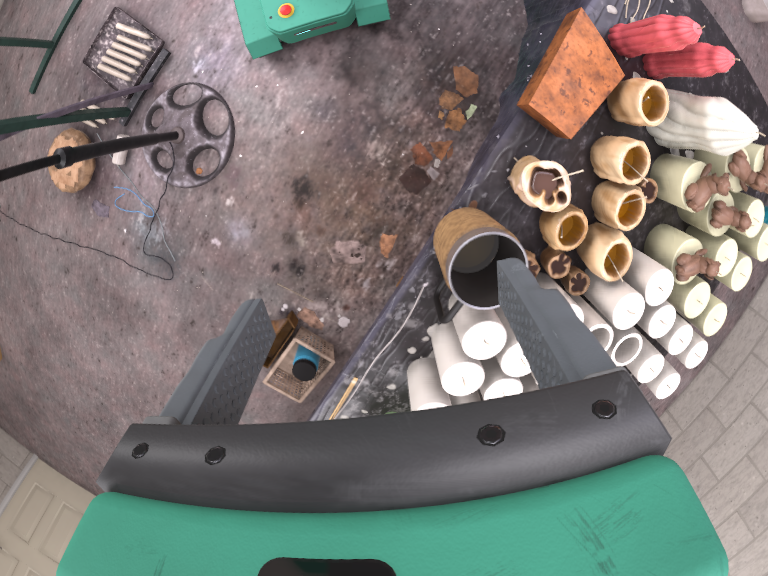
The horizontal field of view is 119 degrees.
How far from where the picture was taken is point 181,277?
1.415 metres

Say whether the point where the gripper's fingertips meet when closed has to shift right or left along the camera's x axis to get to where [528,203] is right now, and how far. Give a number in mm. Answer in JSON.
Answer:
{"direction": "right", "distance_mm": 199}

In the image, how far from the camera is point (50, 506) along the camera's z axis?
1882 mm

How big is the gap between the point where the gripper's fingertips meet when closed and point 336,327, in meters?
1.404

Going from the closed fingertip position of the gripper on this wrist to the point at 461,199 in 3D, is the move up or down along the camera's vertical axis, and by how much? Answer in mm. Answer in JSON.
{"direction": "up", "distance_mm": 133}

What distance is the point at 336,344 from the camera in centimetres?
157.0

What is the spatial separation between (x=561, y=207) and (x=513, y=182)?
0.076m

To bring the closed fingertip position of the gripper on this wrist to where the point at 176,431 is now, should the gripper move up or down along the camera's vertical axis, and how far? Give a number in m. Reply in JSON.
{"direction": "down", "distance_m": 0.026}

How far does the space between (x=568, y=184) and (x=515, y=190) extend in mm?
73

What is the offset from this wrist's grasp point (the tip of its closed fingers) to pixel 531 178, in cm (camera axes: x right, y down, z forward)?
(19.0, -14.5, 28.2)

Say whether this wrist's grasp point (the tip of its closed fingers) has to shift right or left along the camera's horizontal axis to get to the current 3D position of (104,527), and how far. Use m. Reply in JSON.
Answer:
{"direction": "left", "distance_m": 0.049}

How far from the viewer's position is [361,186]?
1.286m

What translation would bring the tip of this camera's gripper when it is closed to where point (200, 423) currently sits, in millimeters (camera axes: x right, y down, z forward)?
(-51, 34, -60)

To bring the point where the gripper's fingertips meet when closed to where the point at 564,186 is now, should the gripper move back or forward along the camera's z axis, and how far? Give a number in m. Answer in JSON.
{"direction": "forward", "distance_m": 0.279}

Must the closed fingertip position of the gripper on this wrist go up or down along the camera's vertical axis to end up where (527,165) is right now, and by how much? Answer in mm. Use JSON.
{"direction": "up", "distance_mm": 157}

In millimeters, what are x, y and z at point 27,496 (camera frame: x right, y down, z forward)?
(-3112, 1820, 1780)

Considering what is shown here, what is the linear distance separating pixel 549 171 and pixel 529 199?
0.053 metres

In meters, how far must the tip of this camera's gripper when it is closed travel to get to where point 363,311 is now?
1.356

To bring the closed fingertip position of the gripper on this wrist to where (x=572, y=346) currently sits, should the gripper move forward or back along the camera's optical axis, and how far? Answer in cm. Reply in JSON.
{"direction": "back", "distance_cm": 6.5}

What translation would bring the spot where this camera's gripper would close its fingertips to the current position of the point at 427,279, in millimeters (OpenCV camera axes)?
(69, -18, 417)
